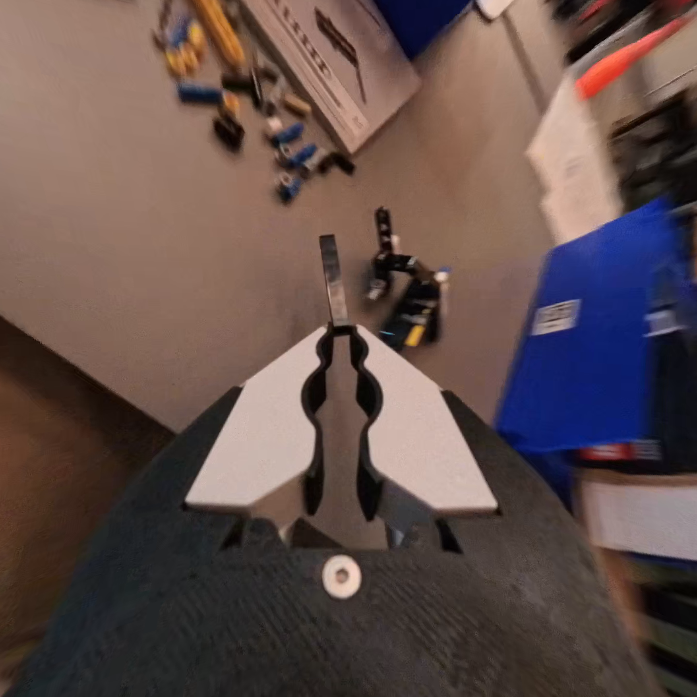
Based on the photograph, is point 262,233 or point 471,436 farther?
point 262,233

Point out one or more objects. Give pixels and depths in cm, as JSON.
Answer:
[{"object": "flat dark strip", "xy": [333, 279], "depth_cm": 15.1}, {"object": "white box", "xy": [325, 56], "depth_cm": 21.4}]

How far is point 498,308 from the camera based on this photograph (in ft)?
1.041

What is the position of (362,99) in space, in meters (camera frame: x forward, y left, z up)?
(0.230, -0.010, 0.175)

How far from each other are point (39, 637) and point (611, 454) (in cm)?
36.8

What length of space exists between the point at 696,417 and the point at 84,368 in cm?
36.4

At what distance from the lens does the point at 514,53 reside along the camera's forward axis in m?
0.413

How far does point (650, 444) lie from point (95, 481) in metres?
0.357

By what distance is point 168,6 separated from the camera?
0.159 m

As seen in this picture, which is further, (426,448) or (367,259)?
(367,259)

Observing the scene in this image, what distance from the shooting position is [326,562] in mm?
51

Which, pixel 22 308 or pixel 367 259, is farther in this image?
pixel 367 259

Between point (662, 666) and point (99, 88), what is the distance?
2.619m

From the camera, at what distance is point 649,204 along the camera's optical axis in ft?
1.088

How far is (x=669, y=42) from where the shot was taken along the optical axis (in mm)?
3568

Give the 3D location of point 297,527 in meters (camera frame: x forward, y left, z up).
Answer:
(0.176, 0.029, -0.100)

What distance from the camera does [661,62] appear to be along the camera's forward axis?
3.661 meters

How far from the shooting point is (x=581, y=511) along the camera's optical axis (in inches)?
10.01
